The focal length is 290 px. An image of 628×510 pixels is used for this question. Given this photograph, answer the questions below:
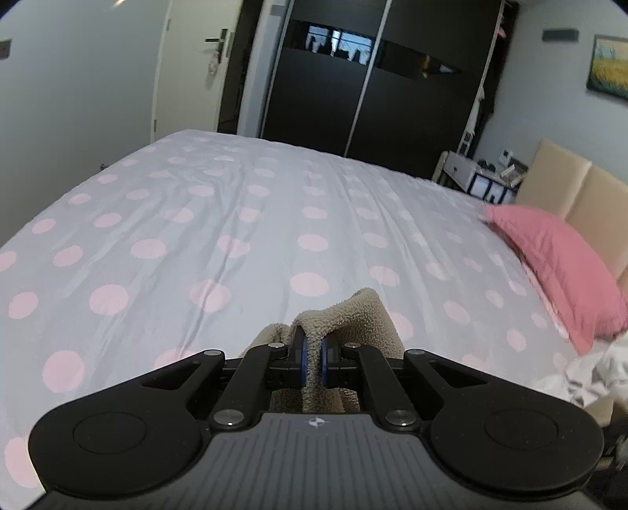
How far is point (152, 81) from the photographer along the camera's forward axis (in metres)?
1.67

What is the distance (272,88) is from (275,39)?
15.60 inches

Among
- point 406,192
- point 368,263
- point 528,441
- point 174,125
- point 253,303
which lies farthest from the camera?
point 174,125

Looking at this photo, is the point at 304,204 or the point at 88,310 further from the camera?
the point at 304,204

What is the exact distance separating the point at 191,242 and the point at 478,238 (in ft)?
3.10

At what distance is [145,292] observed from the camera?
423mm

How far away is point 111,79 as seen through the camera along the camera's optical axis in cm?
122.6

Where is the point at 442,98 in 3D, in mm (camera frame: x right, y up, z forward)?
(942, 1252, 1827)

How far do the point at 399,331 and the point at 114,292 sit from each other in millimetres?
498

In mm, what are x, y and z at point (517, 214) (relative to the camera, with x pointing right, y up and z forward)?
(801, 195, 969)

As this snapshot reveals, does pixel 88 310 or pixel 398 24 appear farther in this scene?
pixel 398 24

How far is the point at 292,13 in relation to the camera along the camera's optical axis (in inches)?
60.54

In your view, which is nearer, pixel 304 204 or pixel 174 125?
pixel 304 204

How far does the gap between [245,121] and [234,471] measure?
89.73 inches

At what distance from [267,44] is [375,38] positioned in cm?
76.9

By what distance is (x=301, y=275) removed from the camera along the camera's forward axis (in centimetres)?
55.9

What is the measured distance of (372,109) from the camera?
1.94 meters

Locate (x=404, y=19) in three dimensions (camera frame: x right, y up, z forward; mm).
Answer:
(622, 1757, 1502)

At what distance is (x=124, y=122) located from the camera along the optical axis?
1.56m

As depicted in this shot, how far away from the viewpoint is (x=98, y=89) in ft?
3.79

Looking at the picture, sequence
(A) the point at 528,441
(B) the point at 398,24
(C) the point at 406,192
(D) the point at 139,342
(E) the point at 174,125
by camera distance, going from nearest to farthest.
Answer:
(A) the point at 528,441
(D) the point at 139,342
(C) the point at 406,192
(B) the point at 398,24
(E) the point at 174,125

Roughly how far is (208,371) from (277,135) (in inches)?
89.72

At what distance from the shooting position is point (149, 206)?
62.8 cm
